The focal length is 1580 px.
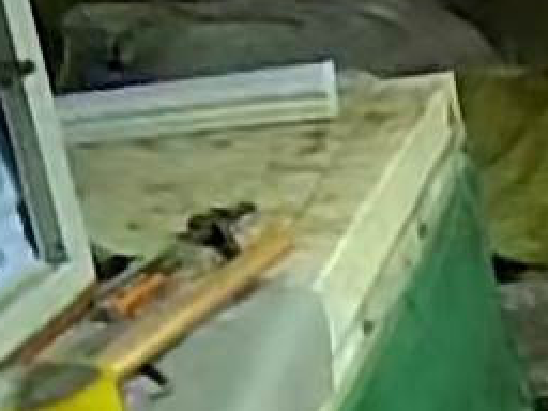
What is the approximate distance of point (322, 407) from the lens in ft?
3.58

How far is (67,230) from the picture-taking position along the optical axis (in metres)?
1.15

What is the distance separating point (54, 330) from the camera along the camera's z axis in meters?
1.10

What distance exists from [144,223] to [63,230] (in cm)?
17.4

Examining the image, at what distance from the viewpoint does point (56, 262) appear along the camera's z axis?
3.728ft

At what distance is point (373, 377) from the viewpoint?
46.04 inches

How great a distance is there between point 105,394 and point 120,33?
1.51m

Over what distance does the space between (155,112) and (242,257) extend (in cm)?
36.7

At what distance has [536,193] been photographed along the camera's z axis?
253.3 cm

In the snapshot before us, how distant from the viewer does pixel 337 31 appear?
278.8cm

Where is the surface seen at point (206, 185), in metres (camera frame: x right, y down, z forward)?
(-0.058, -0.017, 1.354)

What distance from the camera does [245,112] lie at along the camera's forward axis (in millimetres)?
1446

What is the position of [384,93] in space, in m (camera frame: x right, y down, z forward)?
(0.101, -0.104, 1.462)

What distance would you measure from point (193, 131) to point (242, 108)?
0.05m

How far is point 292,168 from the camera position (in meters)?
1.36

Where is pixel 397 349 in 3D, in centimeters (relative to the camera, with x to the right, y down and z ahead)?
(9.4, 11.0, 121.8)

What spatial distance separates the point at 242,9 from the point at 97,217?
131.4 centimetres
